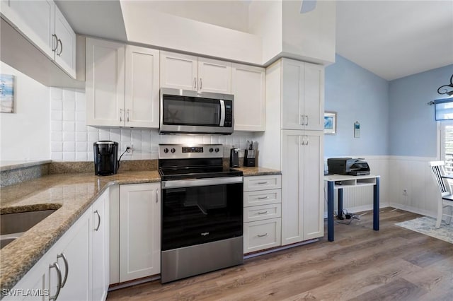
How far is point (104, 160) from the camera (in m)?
1.913
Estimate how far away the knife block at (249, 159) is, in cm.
273.2
